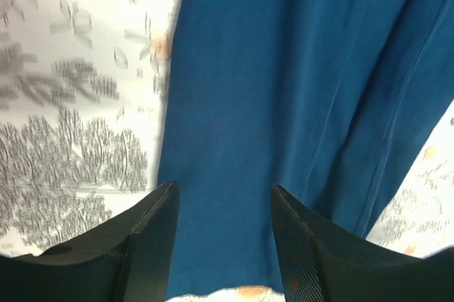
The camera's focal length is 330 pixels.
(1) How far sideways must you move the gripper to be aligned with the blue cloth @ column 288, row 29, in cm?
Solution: Right by 3.7 cm
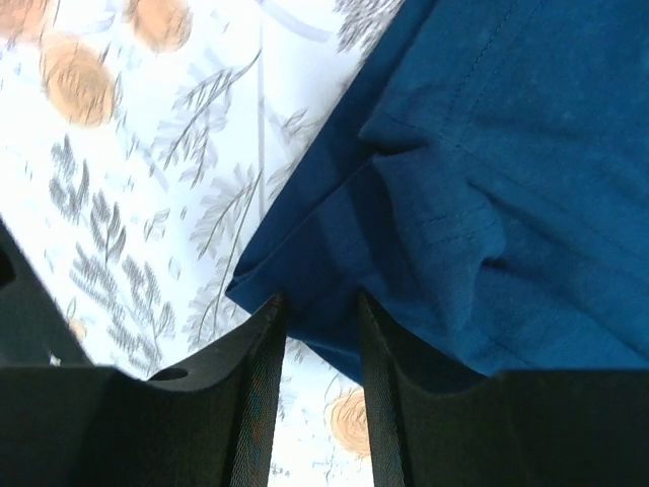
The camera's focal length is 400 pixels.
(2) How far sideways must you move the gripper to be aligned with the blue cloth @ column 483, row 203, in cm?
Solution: Right by 5.1 cm
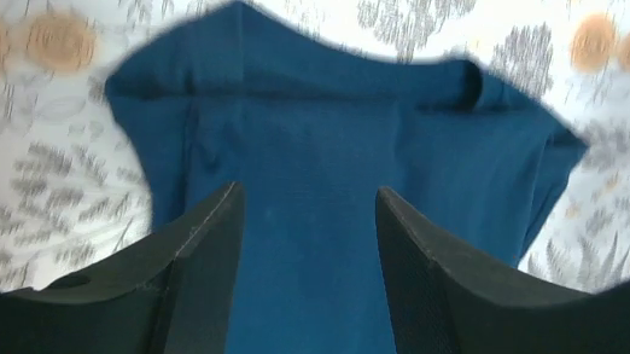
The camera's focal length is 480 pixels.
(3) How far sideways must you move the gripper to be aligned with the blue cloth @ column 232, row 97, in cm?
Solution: Left by 3.6 cm
